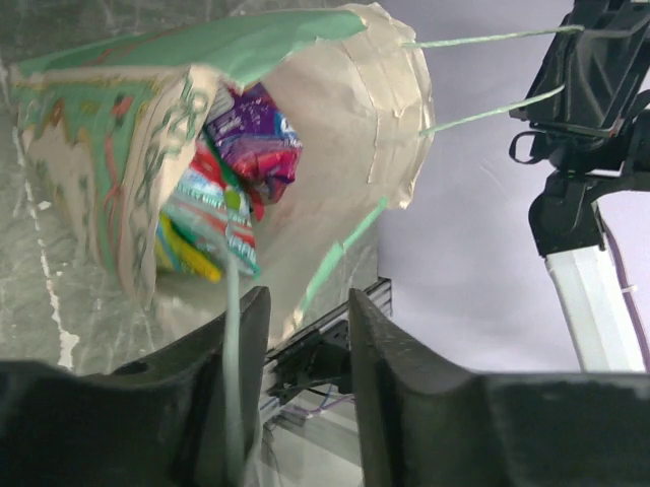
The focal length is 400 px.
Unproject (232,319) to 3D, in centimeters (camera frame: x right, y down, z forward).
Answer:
(-2.4, 1.9, 10.5)

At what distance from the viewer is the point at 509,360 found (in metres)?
0.79

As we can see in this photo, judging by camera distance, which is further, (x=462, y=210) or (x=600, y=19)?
(x=462, y=210)

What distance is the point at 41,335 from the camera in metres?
0.34

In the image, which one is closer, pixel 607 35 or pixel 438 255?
pixel 607 35

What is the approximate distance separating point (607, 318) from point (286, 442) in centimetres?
107.4

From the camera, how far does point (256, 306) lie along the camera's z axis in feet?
0.40

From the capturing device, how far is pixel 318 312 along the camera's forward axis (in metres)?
0.69

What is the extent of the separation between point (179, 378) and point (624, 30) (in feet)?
1.31

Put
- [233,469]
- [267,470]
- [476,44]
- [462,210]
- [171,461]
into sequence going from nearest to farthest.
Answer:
1. [171,461]
2. [233,469]
3. [476,44]
4. [462,210]
5. [267,470]

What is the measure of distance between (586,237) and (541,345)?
17.03 inches

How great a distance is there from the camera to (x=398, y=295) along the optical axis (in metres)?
0.90

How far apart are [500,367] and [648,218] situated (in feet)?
1.24

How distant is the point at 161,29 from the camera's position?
1.296 ft

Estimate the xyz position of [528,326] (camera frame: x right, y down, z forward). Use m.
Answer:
(0.389, 0.152, 0.750)

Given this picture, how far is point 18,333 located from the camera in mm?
325

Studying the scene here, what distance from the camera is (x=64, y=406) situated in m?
0.04
